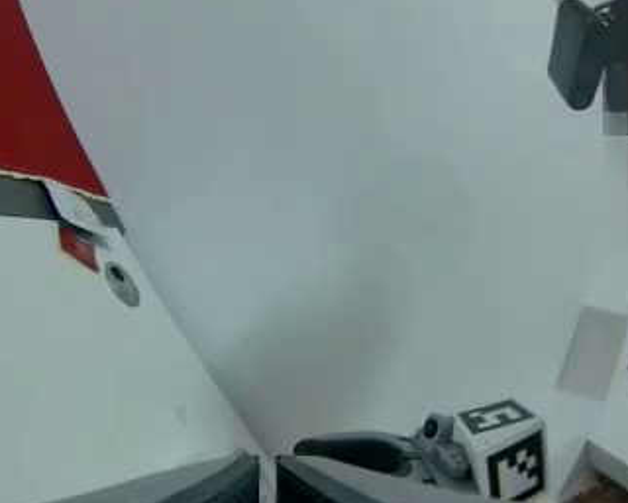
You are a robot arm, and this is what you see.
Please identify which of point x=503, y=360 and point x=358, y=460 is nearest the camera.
point x=358, y=460

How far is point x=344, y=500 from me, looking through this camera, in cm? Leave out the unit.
6.3

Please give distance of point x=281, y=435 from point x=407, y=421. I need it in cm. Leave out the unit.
26.6

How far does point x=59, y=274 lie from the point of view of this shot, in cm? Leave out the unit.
22.1

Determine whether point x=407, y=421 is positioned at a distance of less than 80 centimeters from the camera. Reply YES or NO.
YES

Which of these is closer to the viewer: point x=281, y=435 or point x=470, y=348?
point x=281, y=435

